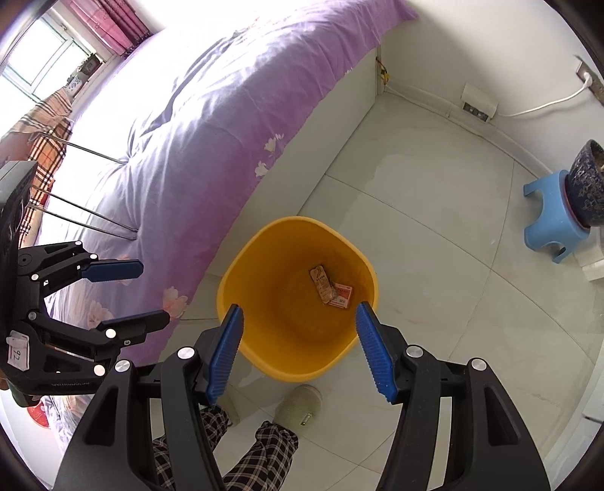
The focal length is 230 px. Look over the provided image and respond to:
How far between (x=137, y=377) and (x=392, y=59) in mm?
1049

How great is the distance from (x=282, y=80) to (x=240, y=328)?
1.273ft

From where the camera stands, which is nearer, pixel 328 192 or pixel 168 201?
pixel 168 201

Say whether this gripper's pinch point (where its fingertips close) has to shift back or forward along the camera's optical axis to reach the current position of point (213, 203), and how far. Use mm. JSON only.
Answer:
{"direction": "forward", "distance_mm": 206}

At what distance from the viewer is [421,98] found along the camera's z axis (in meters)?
0.720

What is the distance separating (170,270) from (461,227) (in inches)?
30.76

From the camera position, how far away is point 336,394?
58.8 cm

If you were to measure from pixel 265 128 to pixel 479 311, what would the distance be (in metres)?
0.749

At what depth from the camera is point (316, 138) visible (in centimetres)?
58.8

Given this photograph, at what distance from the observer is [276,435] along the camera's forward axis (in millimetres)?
461

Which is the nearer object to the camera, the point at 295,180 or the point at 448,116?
the point at 295,180

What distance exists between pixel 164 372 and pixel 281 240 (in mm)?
331

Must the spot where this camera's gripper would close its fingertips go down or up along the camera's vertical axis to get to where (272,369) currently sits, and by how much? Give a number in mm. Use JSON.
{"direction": "down", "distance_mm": 133}

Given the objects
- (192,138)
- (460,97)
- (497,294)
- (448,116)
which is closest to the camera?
(192,138)

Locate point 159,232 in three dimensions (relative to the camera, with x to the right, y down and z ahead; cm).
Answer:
(-20.6, -2.3, 29.1)

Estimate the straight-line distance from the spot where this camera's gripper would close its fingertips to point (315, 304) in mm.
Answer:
401

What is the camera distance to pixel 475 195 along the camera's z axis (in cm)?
62.6

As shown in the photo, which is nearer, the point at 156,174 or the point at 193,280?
the point at 156,174

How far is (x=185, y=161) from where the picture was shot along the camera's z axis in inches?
11.36

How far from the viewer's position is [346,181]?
0.740 metres

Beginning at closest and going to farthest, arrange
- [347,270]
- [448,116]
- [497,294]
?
1. [347,270]
2. [497,294]
3. [448,116]

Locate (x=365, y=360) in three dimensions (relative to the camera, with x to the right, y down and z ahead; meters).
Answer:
(0.185, 0.323, 0.596)

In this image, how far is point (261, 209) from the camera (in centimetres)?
55.6

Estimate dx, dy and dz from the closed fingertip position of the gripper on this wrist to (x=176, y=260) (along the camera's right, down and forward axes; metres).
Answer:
(-0.191, -0.018, 0.190)

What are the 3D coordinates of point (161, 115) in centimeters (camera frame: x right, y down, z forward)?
(-29.5, -28.0, 36.2)

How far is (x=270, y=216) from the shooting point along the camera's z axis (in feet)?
2.008

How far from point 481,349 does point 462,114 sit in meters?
0.862
